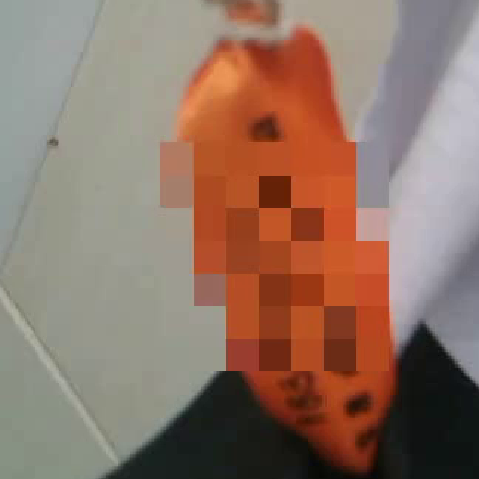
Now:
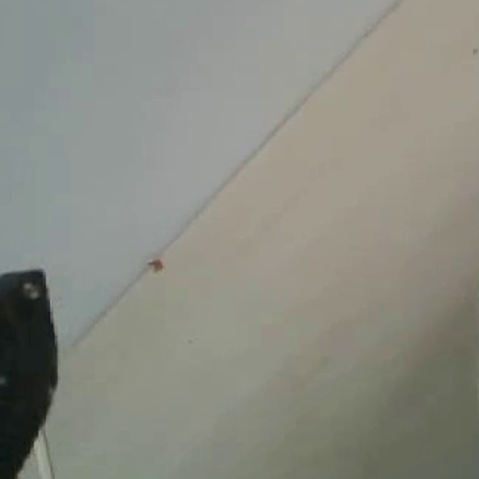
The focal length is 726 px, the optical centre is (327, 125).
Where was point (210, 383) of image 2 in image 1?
[126, 200]
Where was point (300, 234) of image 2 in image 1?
[148, 63]
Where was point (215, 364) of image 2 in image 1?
[124, 185]
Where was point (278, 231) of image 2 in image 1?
[132, 68]
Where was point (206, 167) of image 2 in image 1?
[62, 42]
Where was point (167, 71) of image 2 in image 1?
out of view
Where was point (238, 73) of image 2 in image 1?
out of view
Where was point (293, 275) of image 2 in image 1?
[154, 96]
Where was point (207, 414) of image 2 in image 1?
[132, 222]
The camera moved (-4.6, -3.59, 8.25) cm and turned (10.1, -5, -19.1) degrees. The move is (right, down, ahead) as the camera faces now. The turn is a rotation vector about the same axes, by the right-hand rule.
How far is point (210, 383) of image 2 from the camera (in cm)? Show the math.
Same point in image 1: (126, 200)
Lens distortion: small
Corrected for the turn = (126, 200) rotated by (-10.1, 5, 19.1) degrees = (153, 267)
Parallax in y = 267 − 383 = -116 px
Pixels from centre = 267 − 125 = 142 px
Depth = (focal length × move down − pixels from centre × move ahead) ÷ parallax = (726 × (-3.59) − 142 × 8.25) ÷ (-116) = (-2606.34 − 1171.5) ÷ (-116) = -3777.84 ÷ (-116) = 32.6 cm
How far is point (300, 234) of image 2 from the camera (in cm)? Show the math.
Same point in image 1: (148, 63)
Lens distortion: small
Corrected for the turn = (148, 63) rotated by (-10.1, 5, 19.1) degrees = (222, 145)
Parallax in y = 145 − 234 = -89 px
Pixels from centre = 145 − 125 = 20 px
Depth = (focal length × move down − pixels from centre × move ahead) ÷ parallax = (726 × (-3.59) − 20 × 8.25) ÷ (-89) = (-2606.34 − 165) ÷ (-89) = -2771.34 ÷ (-89) = 31.1 cm
